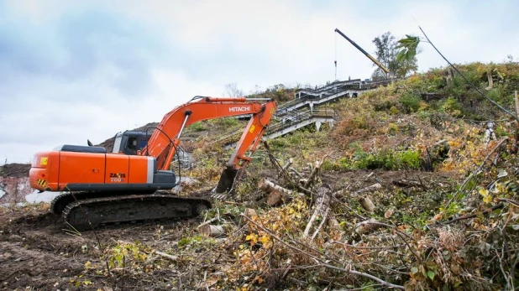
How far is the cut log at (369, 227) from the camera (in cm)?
509.0
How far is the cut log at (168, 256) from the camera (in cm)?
508.6
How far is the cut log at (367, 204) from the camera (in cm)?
688.7
